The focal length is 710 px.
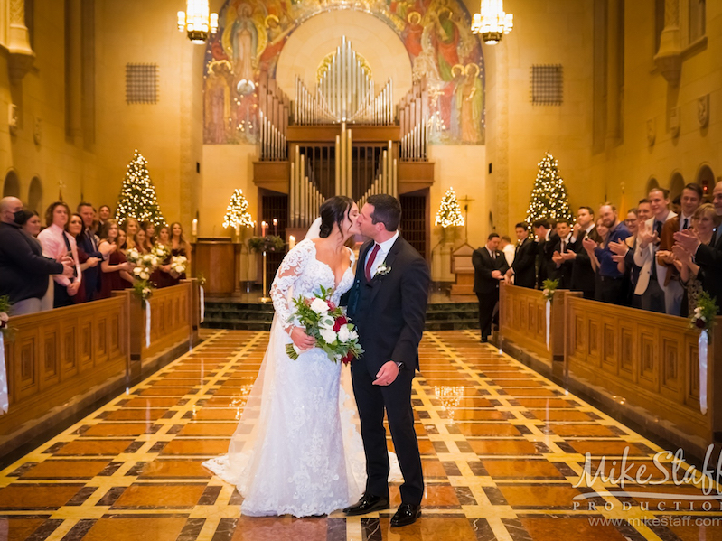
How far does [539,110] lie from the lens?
17935 mm

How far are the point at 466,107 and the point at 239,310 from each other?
9184 millimetres

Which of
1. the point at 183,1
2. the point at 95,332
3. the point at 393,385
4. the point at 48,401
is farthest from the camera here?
the point at 183,1

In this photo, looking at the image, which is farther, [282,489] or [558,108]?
[558,108]

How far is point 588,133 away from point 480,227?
3.59m

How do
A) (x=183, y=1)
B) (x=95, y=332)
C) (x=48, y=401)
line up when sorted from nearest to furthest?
(x=48, y=401)
(x=95, y=332)
(x=183, y=1)

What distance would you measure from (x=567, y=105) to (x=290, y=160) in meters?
7.08

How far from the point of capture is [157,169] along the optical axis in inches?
699

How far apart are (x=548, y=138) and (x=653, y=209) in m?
11.6

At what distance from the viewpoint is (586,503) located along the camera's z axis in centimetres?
417

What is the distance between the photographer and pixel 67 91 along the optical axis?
16447 mm

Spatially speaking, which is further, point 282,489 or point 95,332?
point 95,332

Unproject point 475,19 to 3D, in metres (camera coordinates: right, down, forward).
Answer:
(1.98, -4.33, 12.34)

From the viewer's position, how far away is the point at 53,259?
20.5 feet

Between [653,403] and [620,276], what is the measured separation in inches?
77.2

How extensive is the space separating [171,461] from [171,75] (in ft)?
47.9

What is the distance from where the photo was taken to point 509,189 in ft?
58.5

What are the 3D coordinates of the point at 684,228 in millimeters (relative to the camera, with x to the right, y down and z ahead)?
(2657, -341, 5913)

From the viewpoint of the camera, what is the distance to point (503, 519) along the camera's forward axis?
3.91 meters

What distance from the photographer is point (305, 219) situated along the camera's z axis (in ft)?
58.1

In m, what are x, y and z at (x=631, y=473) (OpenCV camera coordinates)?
(1.78, 1.34, 4.75)

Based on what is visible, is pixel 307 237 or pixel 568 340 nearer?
pixel 307 237

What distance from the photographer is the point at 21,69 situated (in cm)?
1334
